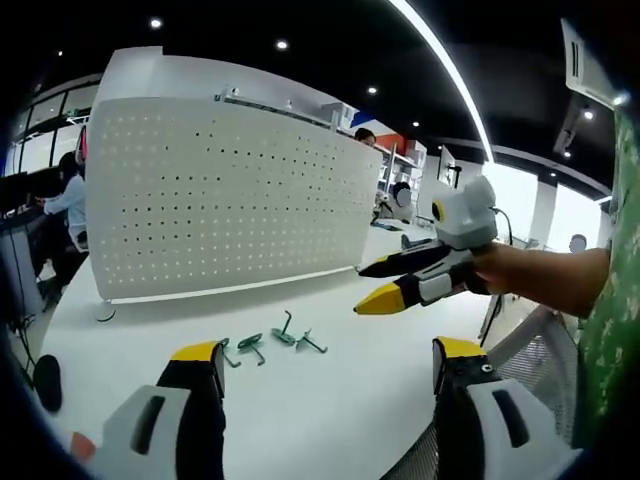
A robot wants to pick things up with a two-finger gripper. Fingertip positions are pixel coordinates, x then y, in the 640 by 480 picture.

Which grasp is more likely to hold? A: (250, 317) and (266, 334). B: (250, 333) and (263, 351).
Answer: B

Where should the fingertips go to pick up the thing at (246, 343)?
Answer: [[242, 334], [259, 354]]

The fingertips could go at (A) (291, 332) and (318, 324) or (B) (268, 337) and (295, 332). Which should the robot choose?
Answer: B

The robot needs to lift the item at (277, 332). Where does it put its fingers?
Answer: [[270, 322], [295, 342]]

